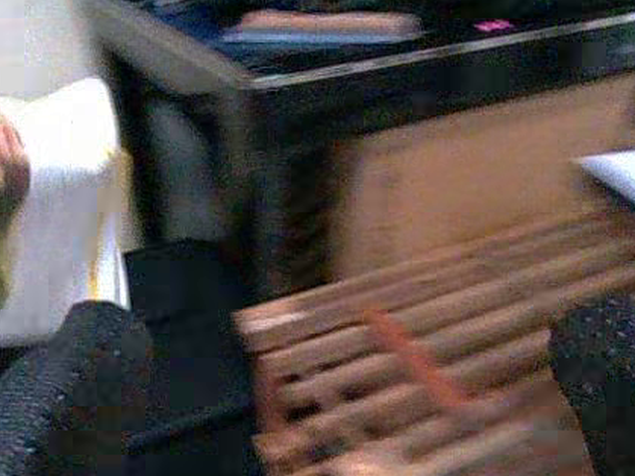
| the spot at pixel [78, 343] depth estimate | 8.3 cm |
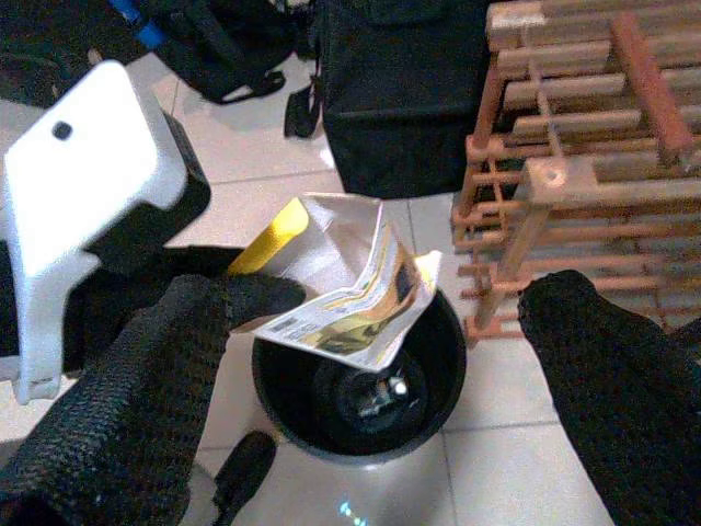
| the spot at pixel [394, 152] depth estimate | 72.7 cm |
